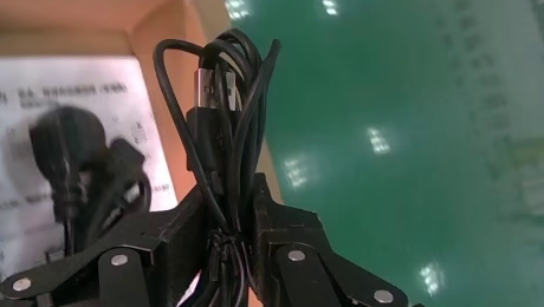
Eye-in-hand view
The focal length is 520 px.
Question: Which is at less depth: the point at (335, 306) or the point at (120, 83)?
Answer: The point at (335, 306)

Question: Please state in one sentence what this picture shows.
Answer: The picture shows a black gripper holding a bunched black cable above a green surface, beside an open box containing a printed white sheet and a black cabled item.

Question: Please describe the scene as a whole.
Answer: A dark gripper with visible metal fasteners grasps a looped black cable with a metallic connector near its top. To the left is an open brown box with a white printed sheet and a blurred black cabled item inside. A glossy green surface with bright light reflections fills the right side of the view.

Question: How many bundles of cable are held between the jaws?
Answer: One bundle of cable is held between the jaws.

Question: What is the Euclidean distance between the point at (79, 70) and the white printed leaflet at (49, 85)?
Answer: 2.4 centimetres

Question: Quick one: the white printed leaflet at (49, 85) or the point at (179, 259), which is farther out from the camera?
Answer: The white printed leaflet at (49, 85)

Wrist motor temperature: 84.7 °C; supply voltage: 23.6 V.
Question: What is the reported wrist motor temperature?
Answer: The reported wrist motor temperature is 84.7 °C.

